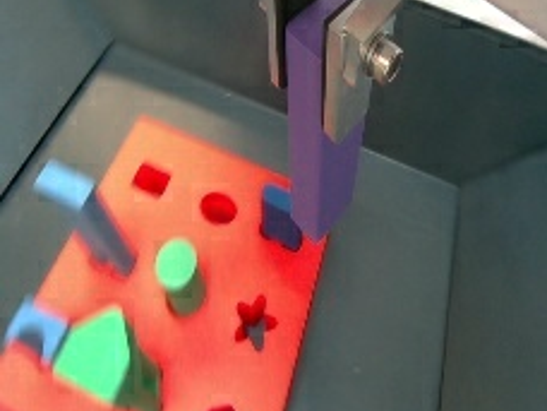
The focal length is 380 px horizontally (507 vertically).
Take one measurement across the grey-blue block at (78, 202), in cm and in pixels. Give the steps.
Real span ≈ 10.0 cm
Edge pixels: (45, 165), (133, 263)
Apparent span = √((133 − 45)² + (263 − 165)²) = 132 px
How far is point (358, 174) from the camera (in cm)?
45.9
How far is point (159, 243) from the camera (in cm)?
35.5
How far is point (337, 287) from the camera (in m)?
0.398
